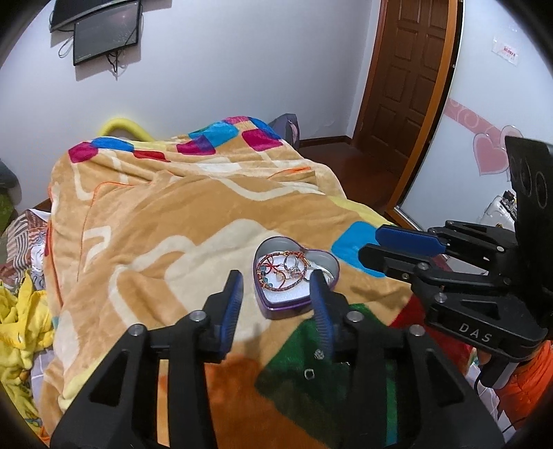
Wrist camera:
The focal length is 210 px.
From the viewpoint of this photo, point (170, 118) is 1110 mm away.
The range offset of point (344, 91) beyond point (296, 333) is 1484 mm.
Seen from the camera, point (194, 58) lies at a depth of 912 mm.
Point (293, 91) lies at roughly 1446 mm from the camera.
